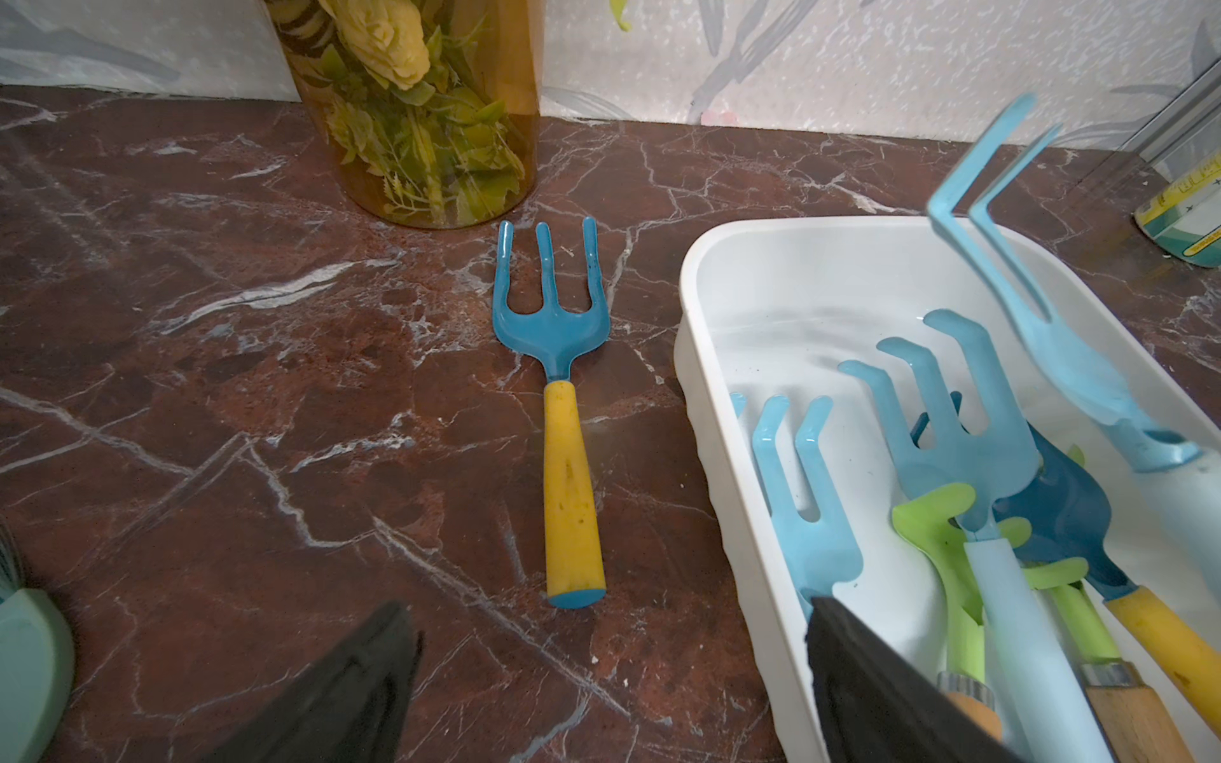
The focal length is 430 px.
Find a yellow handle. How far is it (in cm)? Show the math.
Location: (574, 549)
Opposite edges: (566, 381), (577, 607)
Apparent size = √((577 − 566)² + (607 − 381)²) = 226 px
Real size ≈ 10.1 cm
Distance from the camera = focal length × real size / apparent size = 430 × 10.1 / 226 = 19.2 cm
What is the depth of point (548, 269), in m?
0.279
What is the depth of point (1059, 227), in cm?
41.2
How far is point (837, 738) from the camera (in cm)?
8.3
